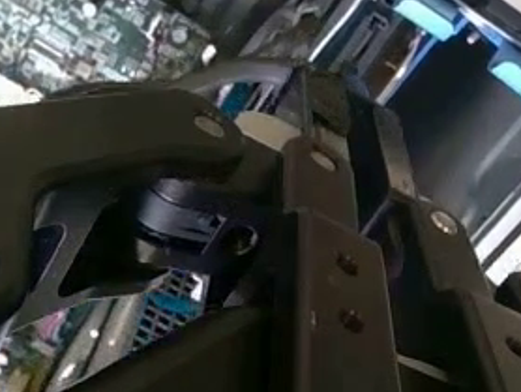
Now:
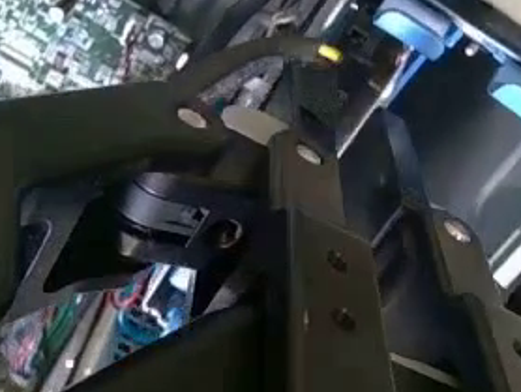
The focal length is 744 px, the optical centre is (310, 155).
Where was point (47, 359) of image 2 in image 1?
[73, 329]
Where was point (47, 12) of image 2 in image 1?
[80, 7]
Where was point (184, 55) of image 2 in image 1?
[208, 47]
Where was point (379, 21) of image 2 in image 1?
[398, 7]
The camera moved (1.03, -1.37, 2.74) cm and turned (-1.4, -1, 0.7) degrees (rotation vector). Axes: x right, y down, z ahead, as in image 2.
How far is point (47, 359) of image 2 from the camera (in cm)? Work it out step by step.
In image 1: (73, 329)
Lens distortion: small
Corrected for the turn = (73, 329) rotated by (1.4, 1, -0.7) degrees = (90, 312)
Parallax in y = 312 − 359 = -47 px
Pixels from centre = 312 − 155 = 157 px
Depth = (focal length × move down − pixels from centre × move ahead) / parallax = (744 × (-1.37) − 157 × 2.74) / (-47) = (-1019.28 − 430.18) / (-47) = -1449.46 / (-47) = 30.8 cm
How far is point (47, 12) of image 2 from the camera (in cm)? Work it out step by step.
In image 1: (80, 7)
Lens distortion: small
Corrected for the turn = (80, 7) rotated by (1.4, 1, -0.7) degrees = (91, -8)
Parallax in x = 91 − 47 = 44 px
Pixels from centre = 91 − 310 = -219 px
Depth = (focal length × move right − pixels from centre × move ahead) / parallax = (744 × 1.03 − (-219) × 2.74) / 44 = (766.32 − (-600.06)) / 44 = 1366.38 / 44 = 31.1 cm
